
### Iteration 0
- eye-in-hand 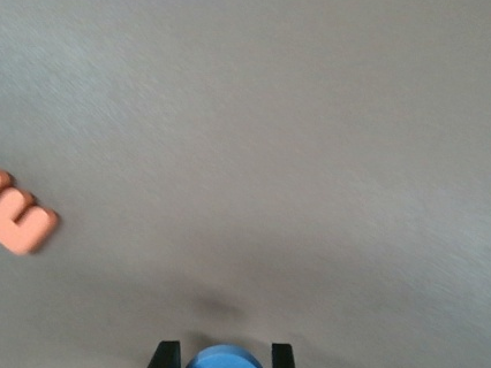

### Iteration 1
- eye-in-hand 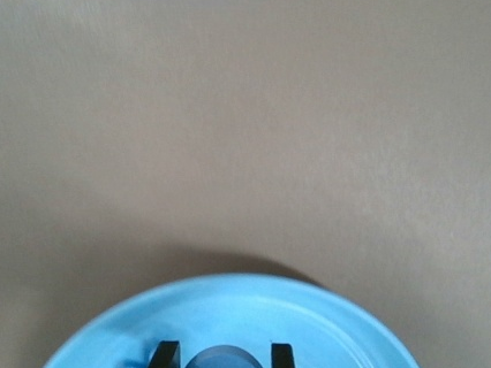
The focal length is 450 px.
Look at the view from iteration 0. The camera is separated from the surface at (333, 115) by 0.18m.
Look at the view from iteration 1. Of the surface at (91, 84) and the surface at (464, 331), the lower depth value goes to the surface at (91, 84).
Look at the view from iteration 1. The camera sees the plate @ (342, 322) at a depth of 0.20m.
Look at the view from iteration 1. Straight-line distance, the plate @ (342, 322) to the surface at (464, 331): 0.07m.
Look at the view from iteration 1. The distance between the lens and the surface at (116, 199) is 0.20m.
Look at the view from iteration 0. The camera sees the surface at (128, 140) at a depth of 0.18m.
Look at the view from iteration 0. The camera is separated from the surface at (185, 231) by 0.18m.
